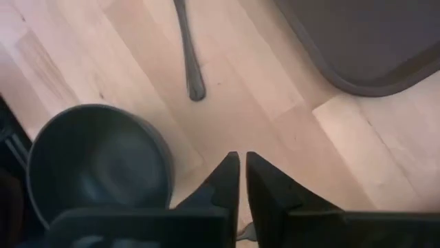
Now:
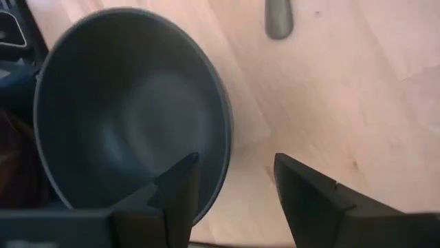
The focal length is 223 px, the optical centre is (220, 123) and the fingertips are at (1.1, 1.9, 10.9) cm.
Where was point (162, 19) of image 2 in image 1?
[117, 109]
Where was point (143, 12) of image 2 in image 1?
[105, 106]
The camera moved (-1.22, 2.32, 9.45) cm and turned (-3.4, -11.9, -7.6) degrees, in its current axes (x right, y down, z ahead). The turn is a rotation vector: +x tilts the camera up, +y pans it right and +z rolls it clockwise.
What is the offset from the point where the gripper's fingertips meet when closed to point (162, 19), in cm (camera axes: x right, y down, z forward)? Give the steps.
In image 1: (117, 109)
Lens distortion: small
Corrected for the turn = (117, 109) rotated by (3.4, 11.9, 7.6) degrees = (172, 87)
Shift in y = 87 − 19 = 68 px
Pixels from centre = 87 − 123 = -36 px
Depth = (focal length × move down − pixels from centre × move ahead) / shift = (223 × 2.32 − (-36) × 9.45) / 68 = (517.36 − (-340.2)) / 68 = 857.56 / 68 = 12.6 cm
Right of the camera = (x − centre x) × depth / focal length = (162 − 220) × 12.6 / 223 = -3.3 cm
Down from the camera = (y − centre y) × depth / focal length = (19 − 123) × 12.6 / 223 = -5.9 cm
Offset = (right, down, depth) − fingertips = (-3.3, -5.9, 12.6) − (1.1, 1.9, 10.9) = (-4.4, -7.8, 1.7) cm
Between the fingers? no
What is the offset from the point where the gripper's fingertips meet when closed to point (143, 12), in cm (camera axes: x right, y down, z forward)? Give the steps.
In image 1: (105, 106)
Lens distortion: small
Corrected for the turn = (105, 106) rotated by (3.4, 11.9, 7.6) degrees = (162, 83)
Shift in y = 83 − 12 = 71 px
Pixels from centre = 83 − 123 = -40 px
Depth = (focal length × move down − pixels from centre × move ahead) / shift = (223 × 2.32 − (-40) × 9.45) / 71 = (517.36 − (-378)) / 71 = 895.36 / 71 = 12.6 cm
Right of the camera = (x − centre x) × depth / focal length = (143 − 220) × 12.6 / 223 = -4.4 cm
Down from the camera = (y − centre y) × depth / focal length = (12 − 123) × 12.6 / 223 = -6.3 cm
Offset = (right, down, depth) − fingertips = (-4.4, -6.3, 12.6) − (1.1, 1.9, 10.9) = (-5.5, -8.2, 1.7) cm
Between the fingers? no
